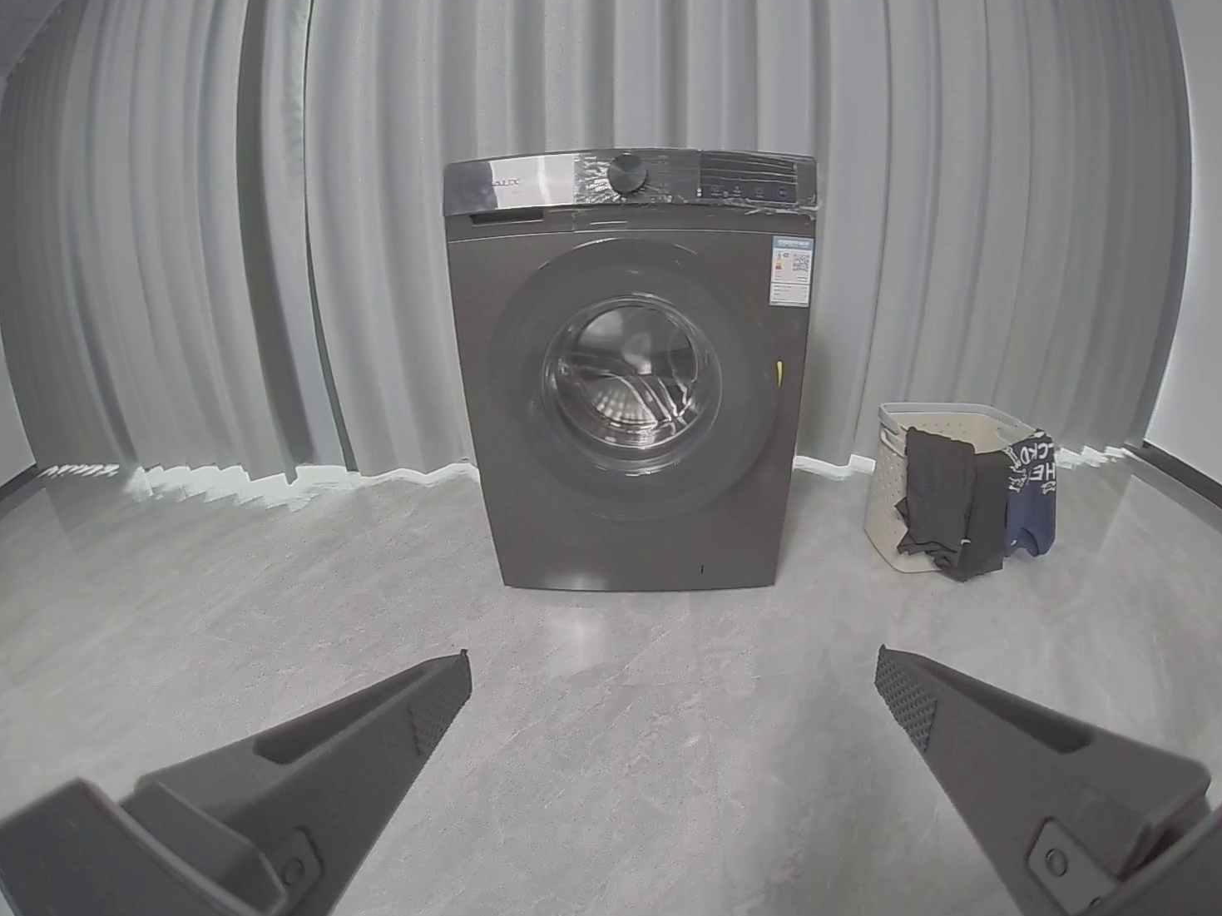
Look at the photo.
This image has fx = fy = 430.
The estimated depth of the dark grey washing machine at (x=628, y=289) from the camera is 62.9 cm.
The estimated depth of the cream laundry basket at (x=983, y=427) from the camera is 100.7 cm.
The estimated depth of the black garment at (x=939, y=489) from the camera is 77.9 cm.
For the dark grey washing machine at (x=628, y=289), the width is 58.1 cm.
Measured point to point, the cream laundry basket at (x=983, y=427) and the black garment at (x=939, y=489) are 40.9 cm apart.
